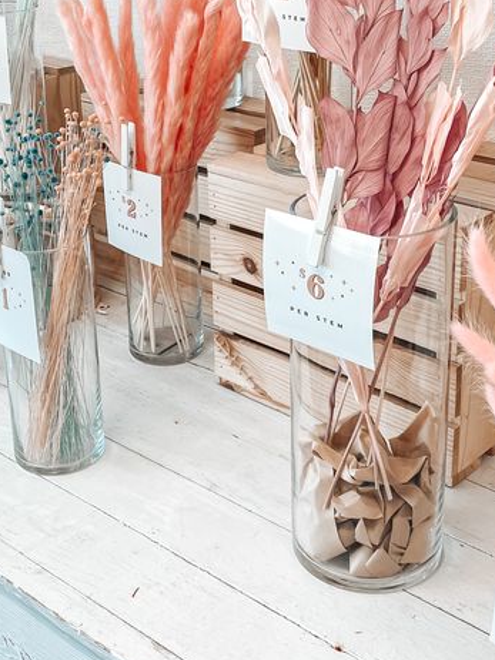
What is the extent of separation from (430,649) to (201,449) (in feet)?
1.13

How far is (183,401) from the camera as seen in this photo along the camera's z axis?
4.15 ft

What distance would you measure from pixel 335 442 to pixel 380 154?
26 centimetres

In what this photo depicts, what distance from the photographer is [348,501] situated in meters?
0.95

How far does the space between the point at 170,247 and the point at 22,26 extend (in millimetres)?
314

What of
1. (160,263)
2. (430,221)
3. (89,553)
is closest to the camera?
(430,221)

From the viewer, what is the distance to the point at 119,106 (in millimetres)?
1168

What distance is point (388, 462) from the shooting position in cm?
95

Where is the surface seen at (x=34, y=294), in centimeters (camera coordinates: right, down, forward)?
(-20, -3, 108)

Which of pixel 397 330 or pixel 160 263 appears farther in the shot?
pixel 160 263

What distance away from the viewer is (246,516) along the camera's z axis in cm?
107

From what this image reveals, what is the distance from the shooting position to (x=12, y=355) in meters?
1.14

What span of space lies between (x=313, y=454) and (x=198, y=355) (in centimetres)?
42

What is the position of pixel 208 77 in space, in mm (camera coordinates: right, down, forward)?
(-41, -266, 1170)

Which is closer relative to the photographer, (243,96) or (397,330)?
(397,330)

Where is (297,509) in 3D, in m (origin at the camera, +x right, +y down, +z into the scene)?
(0.04, 0.15, 0.99)

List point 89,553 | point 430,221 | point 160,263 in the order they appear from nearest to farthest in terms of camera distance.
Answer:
point 430,221 < point 89,553 < point 160,263

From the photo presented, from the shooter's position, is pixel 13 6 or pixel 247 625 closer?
pixel 247 625

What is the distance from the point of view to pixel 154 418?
4.04 feet

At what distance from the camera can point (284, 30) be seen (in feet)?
3.49

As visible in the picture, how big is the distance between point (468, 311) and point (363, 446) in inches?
6.7

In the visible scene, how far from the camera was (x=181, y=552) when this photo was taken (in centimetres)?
102

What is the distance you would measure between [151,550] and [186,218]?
42cm
